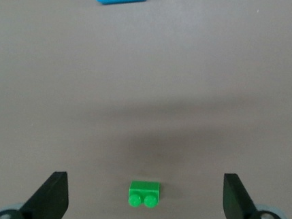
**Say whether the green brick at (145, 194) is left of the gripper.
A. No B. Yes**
B.

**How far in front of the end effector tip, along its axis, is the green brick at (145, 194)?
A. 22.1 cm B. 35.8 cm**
B.

